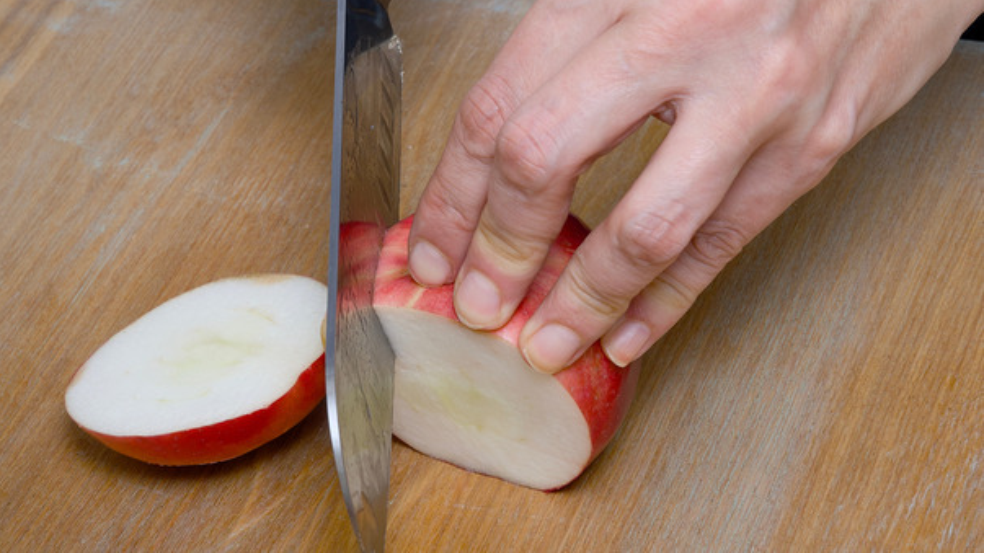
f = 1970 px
| measured distance point (x=647, y=439) to the apple at (x=495, y=380) | 0.04 m. |
| measured distance point (x=598, y=304) to point (x=842, y=328) | 0.08 m. |
| point (x=842, y=328) range from camera | 0.47 m. |
| lens-to-apple at (x=495, y=380) distance | 0.45 m. |
